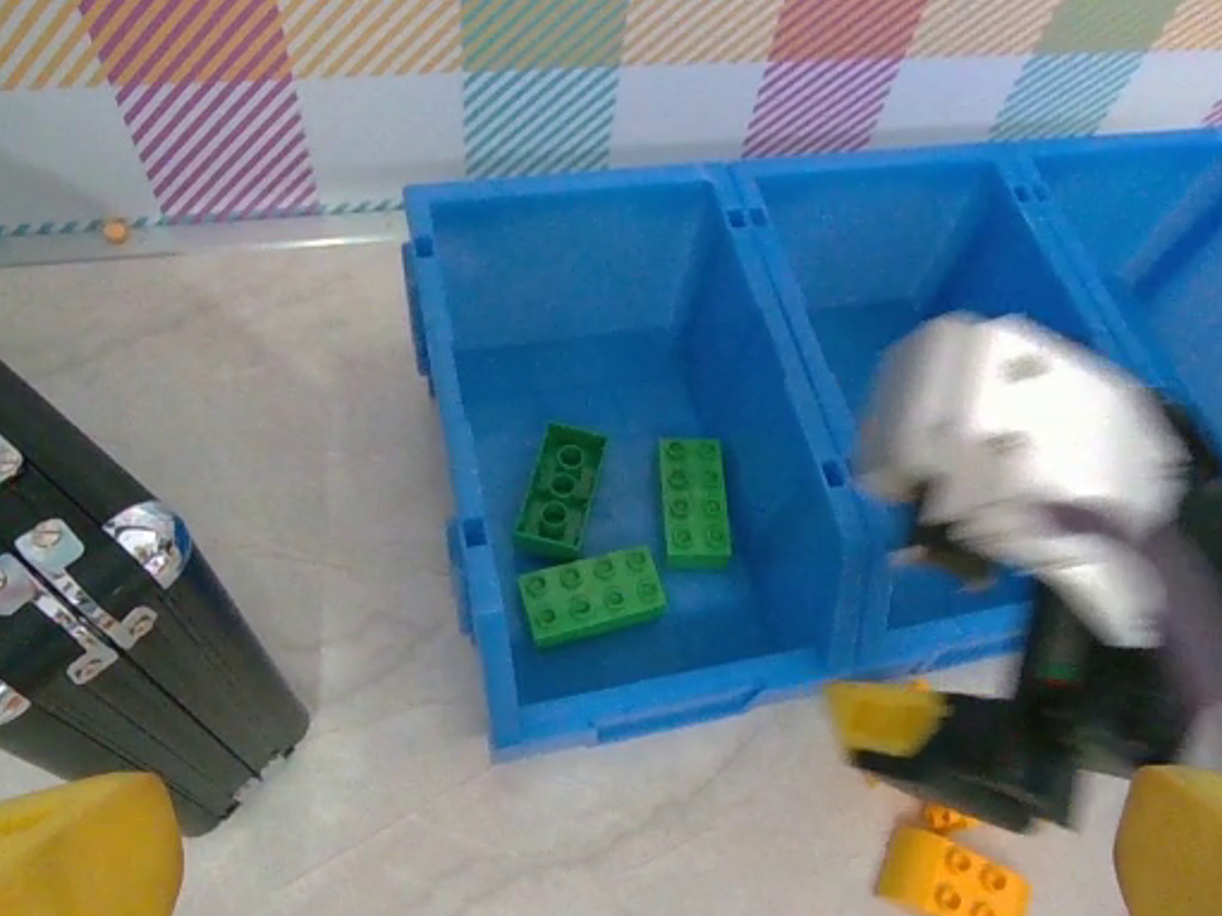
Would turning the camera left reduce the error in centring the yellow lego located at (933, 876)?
no
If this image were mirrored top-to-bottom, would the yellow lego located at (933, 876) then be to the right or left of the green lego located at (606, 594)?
right
